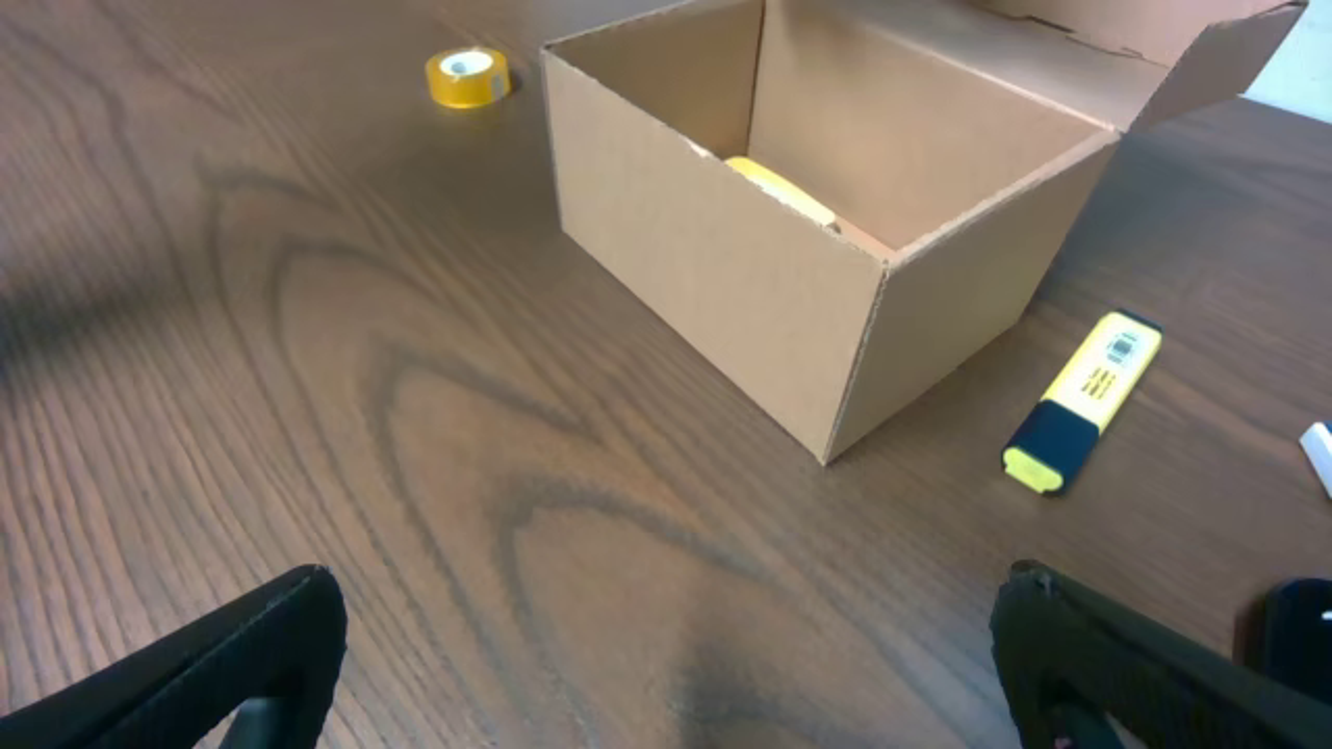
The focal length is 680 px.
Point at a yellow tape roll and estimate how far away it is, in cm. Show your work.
Pixel: (465, 71)
Opposite edges: (427, 78), (508, 78)
Apparent size = 508 - 427 = 81 px
Actual size: about 5.5 cm
Depth = focal length * actual size / apparent size = 680 * 5.5 / 81 = 46.2 cm
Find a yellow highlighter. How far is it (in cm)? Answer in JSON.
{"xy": [1047, 450], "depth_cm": 25.3}
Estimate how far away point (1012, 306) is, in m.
0.30
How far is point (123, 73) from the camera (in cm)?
48.9
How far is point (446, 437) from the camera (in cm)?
27.3
